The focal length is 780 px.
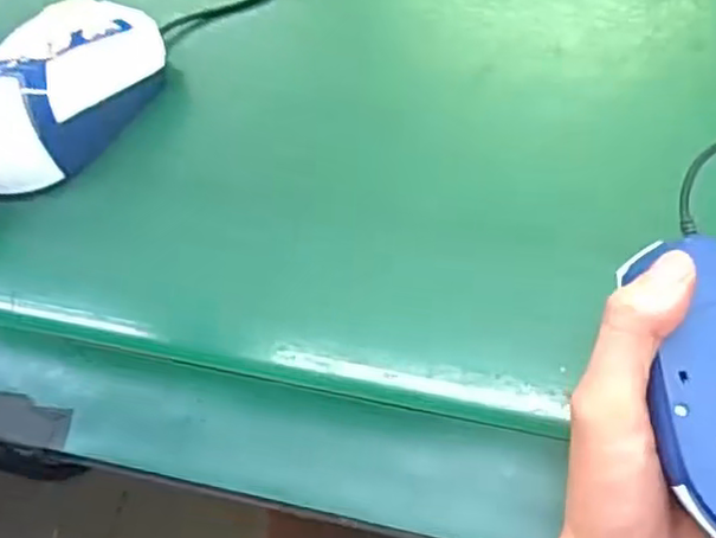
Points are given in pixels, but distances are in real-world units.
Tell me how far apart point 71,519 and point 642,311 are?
1.150m

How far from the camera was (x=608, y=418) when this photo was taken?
0.806 feet

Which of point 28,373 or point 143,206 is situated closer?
point 28,373

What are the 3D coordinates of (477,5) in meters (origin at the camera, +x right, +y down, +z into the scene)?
(0.069, -0.148, 0.444)

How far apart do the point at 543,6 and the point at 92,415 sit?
313mm

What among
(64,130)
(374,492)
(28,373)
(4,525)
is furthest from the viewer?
(4,525)

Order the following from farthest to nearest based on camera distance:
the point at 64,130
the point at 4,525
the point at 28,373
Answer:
the point at 4,525
the point at 64,130
the point at 28,373

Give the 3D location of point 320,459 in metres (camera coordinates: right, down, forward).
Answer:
(-0.016, 0.083, 0.342)

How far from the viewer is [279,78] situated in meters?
0.463

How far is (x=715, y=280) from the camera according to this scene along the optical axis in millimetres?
261

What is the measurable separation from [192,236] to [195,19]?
13.2 centimetres

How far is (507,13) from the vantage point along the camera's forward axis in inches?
17.14

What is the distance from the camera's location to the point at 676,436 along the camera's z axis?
0.236 m

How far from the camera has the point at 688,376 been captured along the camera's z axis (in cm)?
24.4

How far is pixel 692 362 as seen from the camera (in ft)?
0.806

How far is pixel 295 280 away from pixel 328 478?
13.5 centimetres

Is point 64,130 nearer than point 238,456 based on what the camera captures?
No

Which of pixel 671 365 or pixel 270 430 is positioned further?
pixel 270 430

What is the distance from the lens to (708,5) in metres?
0.413

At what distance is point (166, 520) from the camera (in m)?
1.146

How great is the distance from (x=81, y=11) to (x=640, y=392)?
36.7cm

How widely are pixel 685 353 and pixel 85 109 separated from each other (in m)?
0.336

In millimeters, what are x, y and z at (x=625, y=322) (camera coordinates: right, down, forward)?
(87, 17, 245)
